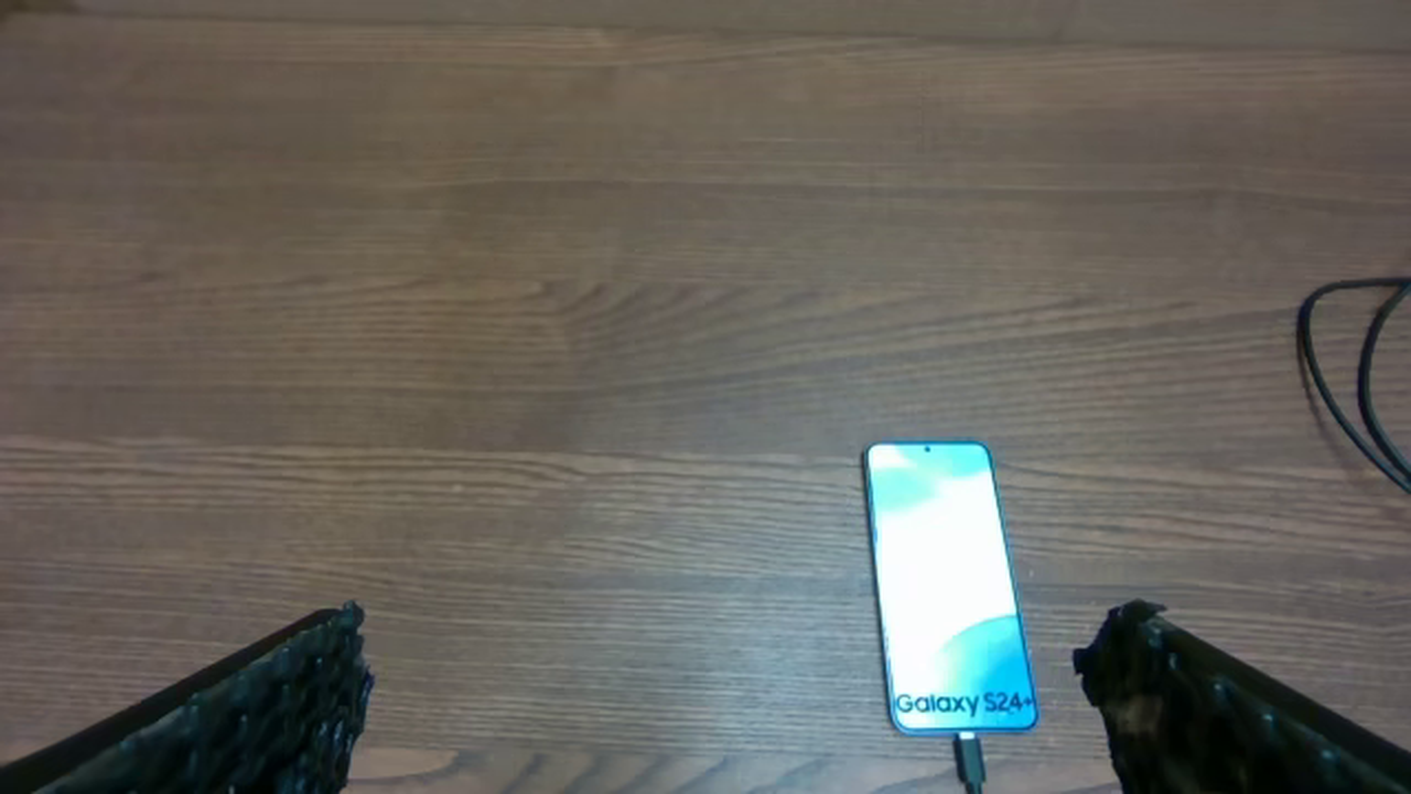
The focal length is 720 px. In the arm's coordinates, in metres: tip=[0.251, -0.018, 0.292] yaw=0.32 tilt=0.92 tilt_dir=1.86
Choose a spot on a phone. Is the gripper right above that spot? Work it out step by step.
Phone: at (949, 603)
Going straight down, the gripper lands at: (681, 726)
Gap right in the picture ~ 0.144 m
Gap up in the picture ~ 0.062 m
Picture right, in the arm's axes = (cos(yaw), sin(yaw)) = (cos(0.32), sin(0.32)) = (0.949, 0.315)
Picture up, in the arm's axes = (-sin(yaw), cos(yaw)) = (-0.315, 0.949)
Move = gap right * picture right + gap up * picture up = 0.144 * (0.949, 0.315) + 0.062 * (-0.315, 0.949) = (0.117, 0.104) m
New position = tip + move = (0.251, -0.018) + (0.117, 0.104) = (0.368, 0.086) m
Length of the move = sqrt(0.117**2 + 0.104**2) = 0.157 m
Lined up (within 0.02 m)? 0.157 >= 0.02, so no
